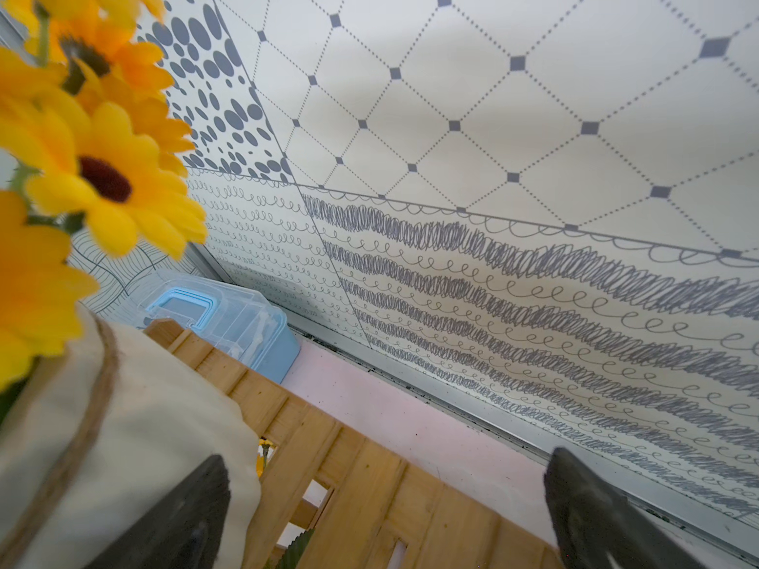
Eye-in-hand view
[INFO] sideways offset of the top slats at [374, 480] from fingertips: Left 3 mm.
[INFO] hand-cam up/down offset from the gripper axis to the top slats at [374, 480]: Down 24 mm.
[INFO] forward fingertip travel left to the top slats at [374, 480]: 14 mm.
